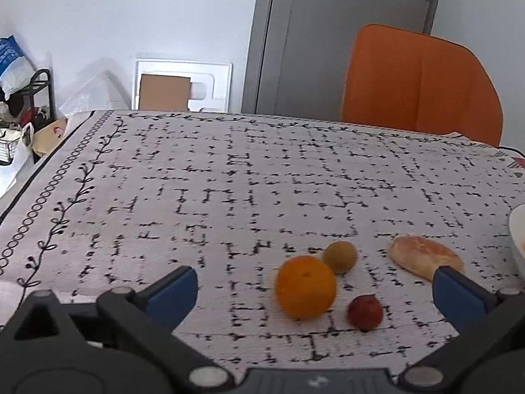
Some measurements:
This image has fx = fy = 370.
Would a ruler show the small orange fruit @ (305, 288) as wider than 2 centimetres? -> yes
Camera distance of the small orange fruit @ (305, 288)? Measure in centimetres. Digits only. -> 22.3
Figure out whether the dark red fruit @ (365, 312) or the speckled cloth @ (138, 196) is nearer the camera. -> dark red fruit
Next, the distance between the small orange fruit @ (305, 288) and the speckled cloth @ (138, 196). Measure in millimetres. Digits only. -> 188
